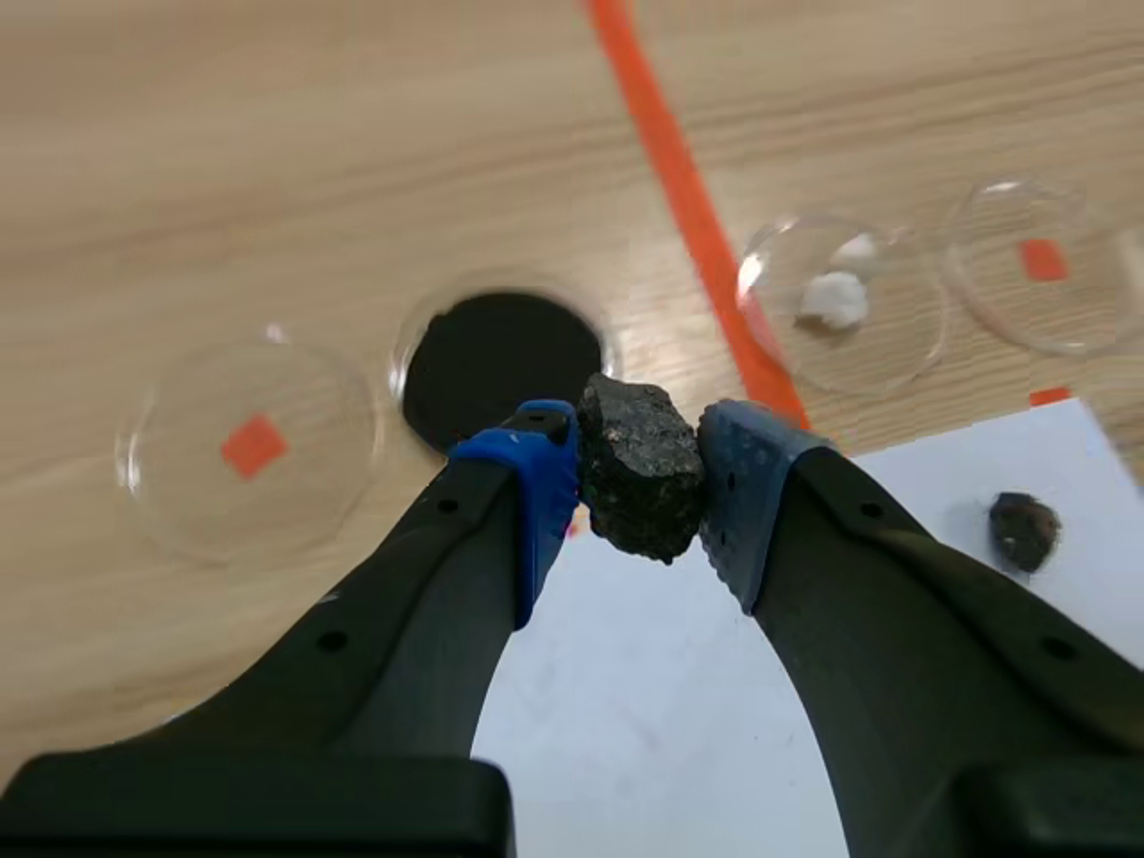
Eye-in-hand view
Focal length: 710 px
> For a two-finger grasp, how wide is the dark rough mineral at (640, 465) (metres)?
0.026m.
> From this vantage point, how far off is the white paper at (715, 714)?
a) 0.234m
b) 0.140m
a
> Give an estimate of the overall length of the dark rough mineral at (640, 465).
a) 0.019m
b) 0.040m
b
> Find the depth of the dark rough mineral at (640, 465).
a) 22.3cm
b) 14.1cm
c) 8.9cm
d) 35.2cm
b
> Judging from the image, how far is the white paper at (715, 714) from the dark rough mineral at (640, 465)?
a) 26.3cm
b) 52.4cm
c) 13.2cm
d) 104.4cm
c
